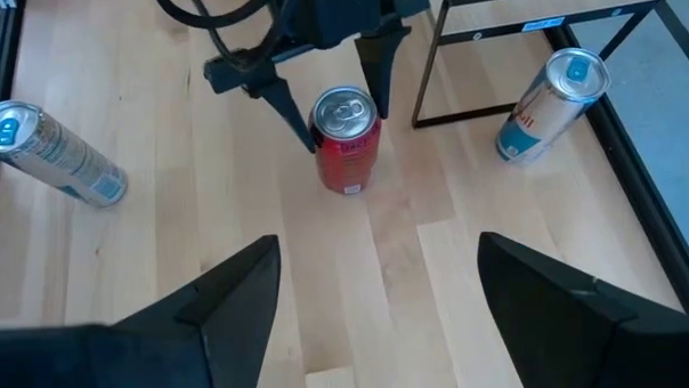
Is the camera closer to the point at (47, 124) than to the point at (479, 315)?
Yes
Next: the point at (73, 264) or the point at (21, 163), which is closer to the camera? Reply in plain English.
The point at (21, 163) is closer to the camera.
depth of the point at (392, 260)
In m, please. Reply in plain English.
The depth is 0.393 m.
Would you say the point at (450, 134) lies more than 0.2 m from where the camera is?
Yes
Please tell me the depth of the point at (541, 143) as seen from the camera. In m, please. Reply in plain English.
It's roughly 0.375 m from the lens.
